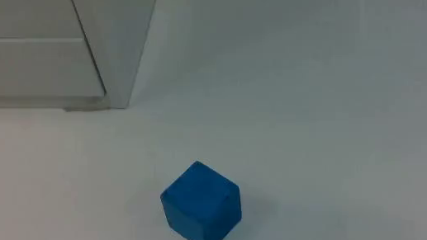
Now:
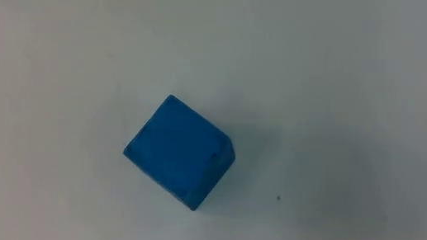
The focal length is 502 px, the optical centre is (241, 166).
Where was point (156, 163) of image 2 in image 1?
[184, 201]
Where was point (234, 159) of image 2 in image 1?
[240, 216]
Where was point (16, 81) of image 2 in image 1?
[79, 169]
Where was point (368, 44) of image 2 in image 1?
[339, 146]
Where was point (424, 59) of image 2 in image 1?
[381, 155]
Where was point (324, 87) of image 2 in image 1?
[309, 172]
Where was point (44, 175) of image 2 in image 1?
[92, 231]
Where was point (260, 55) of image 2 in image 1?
[261, 152]
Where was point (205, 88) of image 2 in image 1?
[220, 173]
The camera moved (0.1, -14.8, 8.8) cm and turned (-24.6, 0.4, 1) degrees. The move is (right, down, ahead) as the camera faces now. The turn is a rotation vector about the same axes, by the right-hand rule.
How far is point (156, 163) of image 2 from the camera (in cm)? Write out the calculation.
In image 1: (184, 201)
Lens distortion: small
With the camera's turn undone = (184, 201) rotated by (24.6, -0.4, -1) degrees = (175, -22)
Parallax in y = -22 - 163 = -185 px
Pixels from centre = -22 - 166 = -188 px
Depth = (focal length * move down - pixels from centre * move ahead) / parallax = (502 * (-14.8) - (-188) * 8.8) / (-185) = (-7429.6 - (-1654.4)) / (-185) = -5775.2 / (-185) = 31.2 cm
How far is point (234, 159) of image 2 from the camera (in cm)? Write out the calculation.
In image 1: (240, 216)
Lens distortion: small
With the camera's turn undone = (240, 216) rotated by (24.6, -0.4, -1) degrees = (235, -6)
Parallax in y = -6 - 159 = -165 px
Pixels from centre = -6 - 166 = -172 px
Depth = (focal length * move down - pixels from centre * move ahead) / parallax = (502 * (-14.8) - (-172) * 8.8) / (-165) = (-7429.6 - (-1513.6)) / (-165) = -5916 / (-165) = 35.9 cm
